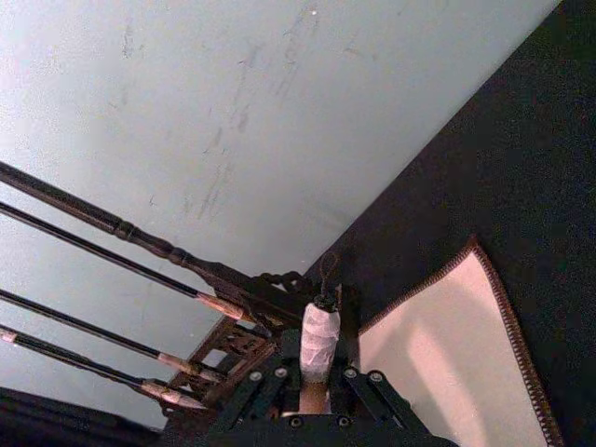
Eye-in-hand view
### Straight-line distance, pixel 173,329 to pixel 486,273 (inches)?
22.4 in

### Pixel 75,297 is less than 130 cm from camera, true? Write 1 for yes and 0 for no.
1

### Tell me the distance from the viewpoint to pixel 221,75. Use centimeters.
34.0 cm

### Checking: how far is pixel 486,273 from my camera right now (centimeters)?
21.4 cm

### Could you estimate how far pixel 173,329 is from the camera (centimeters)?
64.9 cm

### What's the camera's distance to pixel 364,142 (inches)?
14.5 in

